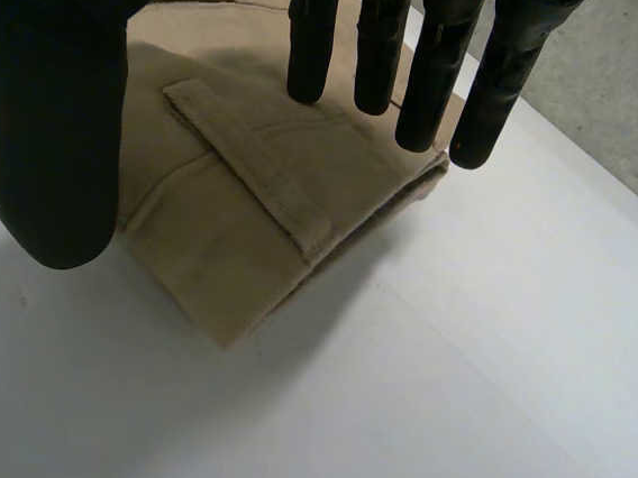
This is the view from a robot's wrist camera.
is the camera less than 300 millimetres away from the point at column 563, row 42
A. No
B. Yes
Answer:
A. No
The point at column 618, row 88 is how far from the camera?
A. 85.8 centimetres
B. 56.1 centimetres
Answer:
B. 56.1 centimetres
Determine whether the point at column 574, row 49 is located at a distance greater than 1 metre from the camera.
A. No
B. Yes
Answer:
A. No
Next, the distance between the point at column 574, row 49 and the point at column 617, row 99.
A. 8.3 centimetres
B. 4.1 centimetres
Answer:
A. 8.3 centimetres
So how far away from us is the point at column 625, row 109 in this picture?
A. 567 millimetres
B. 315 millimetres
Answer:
A. 567 millimetres
